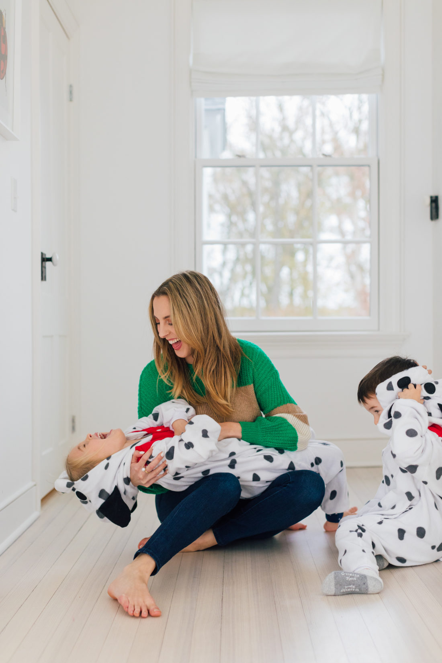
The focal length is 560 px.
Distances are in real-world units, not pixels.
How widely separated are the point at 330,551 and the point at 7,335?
1292mm

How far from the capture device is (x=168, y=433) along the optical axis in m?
1.71

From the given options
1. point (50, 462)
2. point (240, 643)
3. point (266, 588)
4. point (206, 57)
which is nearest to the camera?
point (240, 643)

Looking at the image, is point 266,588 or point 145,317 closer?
point 266,588

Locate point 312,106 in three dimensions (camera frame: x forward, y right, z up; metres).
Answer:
(3.06, 0.51, 1.24)

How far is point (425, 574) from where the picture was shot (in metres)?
1.57

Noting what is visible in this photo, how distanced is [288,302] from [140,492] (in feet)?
4.17

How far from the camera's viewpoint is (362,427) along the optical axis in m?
2.99

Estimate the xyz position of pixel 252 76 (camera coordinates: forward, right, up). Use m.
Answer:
(2.97, 0.17, 1.36)

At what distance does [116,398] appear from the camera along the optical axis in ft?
9.61

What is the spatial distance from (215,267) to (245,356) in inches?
52.8

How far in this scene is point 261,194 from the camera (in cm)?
306

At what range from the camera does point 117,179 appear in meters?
2.94

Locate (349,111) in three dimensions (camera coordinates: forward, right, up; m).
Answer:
(3.07, 0.71, 1.22)

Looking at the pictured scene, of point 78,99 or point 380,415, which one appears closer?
point 380,415

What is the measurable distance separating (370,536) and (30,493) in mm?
1265

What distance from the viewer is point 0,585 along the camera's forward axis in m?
1.54

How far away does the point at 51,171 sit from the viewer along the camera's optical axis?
8.48ft

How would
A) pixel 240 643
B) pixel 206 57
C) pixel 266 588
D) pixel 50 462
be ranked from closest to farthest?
pixel 240 643 < pixel 266 588 < pixel 50 462 < pixel 206 57

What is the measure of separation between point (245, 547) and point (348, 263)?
177 centimetres

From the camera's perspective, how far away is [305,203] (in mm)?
3064

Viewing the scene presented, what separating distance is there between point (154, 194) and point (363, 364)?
1437 millimetres
